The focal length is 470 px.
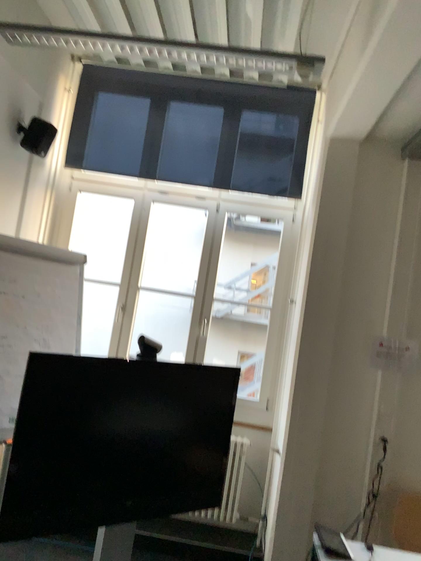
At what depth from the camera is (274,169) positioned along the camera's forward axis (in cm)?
358

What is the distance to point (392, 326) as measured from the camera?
10.1 ft

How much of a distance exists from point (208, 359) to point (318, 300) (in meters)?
1.06

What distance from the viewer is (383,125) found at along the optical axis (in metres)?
2.91

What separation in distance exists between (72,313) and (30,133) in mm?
1185

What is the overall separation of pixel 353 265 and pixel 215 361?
1322 millimetres

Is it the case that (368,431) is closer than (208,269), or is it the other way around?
(368,431)

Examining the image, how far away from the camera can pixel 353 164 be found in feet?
10.5

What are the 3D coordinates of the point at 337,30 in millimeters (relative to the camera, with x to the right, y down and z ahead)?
(763, -1455, 2783)

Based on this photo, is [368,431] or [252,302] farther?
[252,302]

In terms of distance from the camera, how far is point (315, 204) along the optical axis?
3.29 meters

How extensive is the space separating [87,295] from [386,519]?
2.60m

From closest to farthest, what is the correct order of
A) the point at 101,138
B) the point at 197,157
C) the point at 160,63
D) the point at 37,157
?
the point at 160,63 < the point at 37,157 < the point at 197,157 < the point at 101,138

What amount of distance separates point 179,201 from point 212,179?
1.20ft

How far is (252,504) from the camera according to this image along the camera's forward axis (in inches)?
139

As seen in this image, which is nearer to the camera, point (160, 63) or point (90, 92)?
point (160, 63)

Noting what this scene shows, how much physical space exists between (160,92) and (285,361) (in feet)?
7.88

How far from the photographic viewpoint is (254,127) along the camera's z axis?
3.76 m

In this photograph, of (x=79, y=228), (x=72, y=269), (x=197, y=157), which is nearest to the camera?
(x=72, y=269)

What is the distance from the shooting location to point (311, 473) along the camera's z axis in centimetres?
303

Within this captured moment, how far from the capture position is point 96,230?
14.9 feet

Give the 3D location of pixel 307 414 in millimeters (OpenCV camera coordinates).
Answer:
(638, 917, 3059)

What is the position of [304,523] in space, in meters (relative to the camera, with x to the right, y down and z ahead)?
(0.61, 1.61, 3.01)
